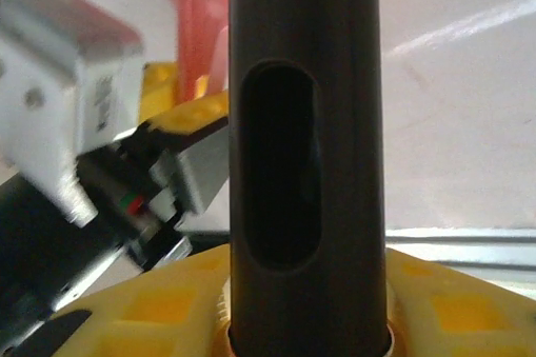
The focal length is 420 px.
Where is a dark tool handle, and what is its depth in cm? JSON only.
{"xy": [304, 78], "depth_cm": 6.1}
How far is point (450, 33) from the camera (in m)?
0.179
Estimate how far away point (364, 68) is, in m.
0.059
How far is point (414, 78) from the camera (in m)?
0.204
